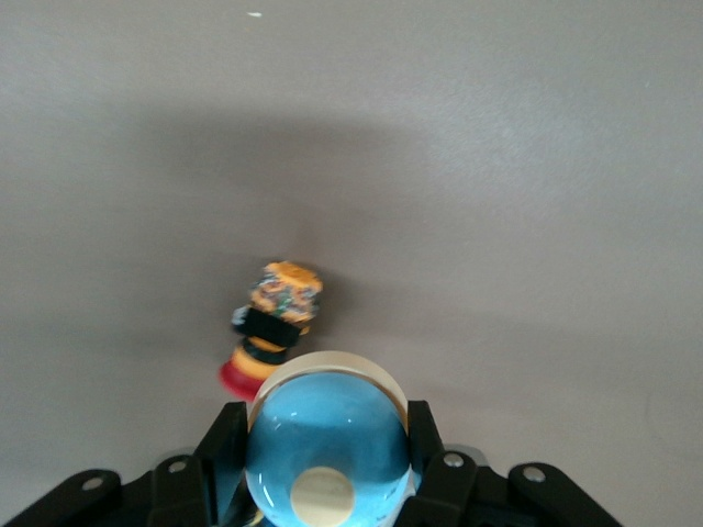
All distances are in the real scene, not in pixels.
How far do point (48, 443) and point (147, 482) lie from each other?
0.244 meters

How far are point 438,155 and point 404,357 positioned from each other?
0.121 metres

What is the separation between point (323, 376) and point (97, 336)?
19.2 centimetres

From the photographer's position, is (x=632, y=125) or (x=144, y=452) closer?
(x=632, y=125)

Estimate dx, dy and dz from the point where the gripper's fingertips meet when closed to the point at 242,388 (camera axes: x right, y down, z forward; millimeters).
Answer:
(-52, 9, 73)

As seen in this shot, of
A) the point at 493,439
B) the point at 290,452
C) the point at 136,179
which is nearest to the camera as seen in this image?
the point at 290,452

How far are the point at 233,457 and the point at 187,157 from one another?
167 mm

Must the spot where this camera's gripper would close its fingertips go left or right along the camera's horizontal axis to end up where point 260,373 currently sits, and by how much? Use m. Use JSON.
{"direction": "left", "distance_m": 0.041}

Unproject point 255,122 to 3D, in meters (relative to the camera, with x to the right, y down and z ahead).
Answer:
(-0.053, -0.077, 0.229)

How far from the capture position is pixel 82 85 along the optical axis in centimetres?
22.7

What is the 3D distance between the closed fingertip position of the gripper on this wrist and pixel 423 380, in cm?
11.5

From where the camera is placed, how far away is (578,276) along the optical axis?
0.243 meters

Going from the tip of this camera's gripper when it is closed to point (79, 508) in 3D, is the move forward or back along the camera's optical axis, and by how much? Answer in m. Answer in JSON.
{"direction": "back", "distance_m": 0.069}

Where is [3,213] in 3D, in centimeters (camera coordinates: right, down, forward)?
(-20.7, -3.1, 24.9)

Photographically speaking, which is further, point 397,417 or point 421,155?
point 421,155

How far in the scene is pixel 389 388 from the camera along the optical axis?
156 mm

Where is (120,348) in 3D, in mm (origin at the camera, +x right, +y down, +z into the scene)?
(-149, 53, 269)

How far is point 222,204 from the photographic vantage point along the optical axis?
242mm

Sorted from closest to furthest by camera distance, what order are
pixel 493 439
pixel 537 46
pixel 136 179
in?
pixel 537 46 < pixel 136 179 < pixel 493 439

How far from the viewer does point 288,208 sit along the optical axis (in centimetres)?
24.1

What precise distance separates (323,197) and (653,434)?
25.5cm

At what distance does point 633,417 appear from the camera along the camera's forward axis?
10.45 inches

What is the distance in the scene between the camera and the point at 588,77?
0.215 m

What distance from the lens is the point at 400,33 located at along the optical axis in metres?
0.214

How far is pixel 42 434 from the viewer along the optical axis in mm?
289

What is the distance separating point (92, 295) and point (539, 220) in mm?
270
